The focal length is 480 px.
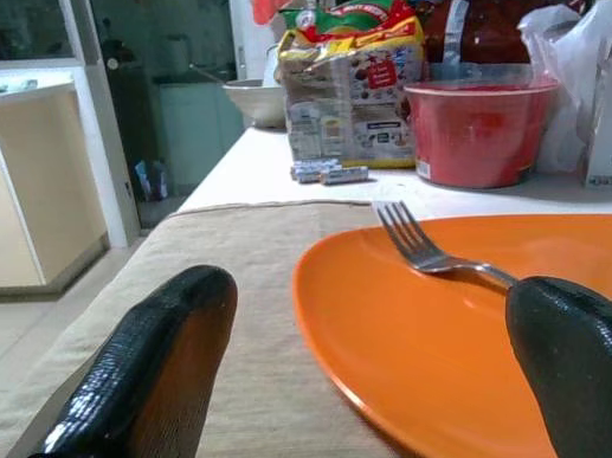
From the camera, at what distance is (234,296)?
107 millimetres

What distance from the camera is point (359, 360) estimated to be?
0.187m

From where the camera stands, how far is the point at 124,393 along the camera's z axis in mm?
62

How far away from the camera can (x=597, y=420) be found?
6.8 centimetres

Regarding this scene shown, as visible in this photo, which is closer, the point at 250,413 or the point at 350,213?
the point at 250,413

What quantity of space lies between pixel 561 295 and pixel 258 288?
20.1 cm

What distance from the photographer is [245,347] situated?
0.215 metres

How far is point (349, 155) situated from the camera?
0.503 metres

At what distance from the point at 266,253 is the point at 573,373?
248 mm

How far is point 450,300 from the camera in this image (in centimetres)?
23.4

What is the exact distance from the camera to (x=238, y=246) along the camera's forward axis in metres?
0.326

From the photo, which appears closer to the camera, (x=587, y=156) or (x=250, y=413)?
(x=250, y=413)

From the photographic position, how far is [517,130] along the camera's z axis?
1.268 ft

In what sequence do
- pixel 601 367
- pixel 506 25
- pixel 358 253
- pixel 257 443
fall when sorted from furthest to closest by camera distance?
pixel 506 25 → pixel 358 253 → pixel 257 443 → pixel 601 367

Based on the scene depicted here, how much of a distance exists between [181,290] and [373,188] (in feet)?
1.200

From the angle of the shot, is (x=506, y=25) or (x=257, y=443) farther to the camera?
(x=506, y=25)

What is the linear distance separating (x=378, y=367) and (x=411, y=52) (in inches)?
14.04

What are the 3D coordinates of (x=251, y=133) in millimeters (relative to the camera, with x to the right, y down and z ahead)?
(-80, -141, 725)

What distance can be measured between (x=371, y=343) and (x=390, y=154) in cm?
32.1

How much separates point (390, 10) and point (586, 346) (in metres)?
0.481

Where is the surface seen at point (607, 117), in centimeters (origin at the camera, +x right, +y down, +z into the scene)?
(23.7, -8.7, 36.6)

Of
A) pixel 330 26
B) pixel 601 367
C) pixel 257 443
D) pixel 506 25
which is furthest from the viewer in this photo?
pixel 330 26

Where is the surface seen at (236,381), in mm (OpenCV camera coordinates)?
(-28, 62, 194)
